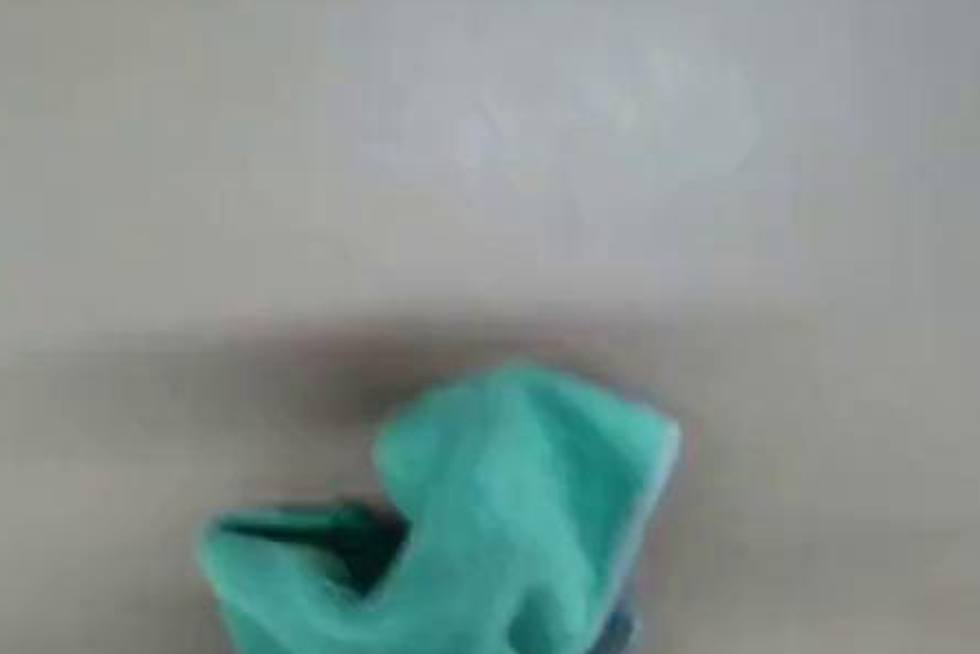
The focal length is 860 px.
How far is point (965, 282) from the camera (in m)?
0.224
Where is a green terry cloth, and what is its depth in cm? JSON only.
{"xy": [399, 633], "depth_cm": 21.1}
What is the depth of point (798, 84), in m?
0.214
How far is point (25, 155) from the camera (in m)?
0.227
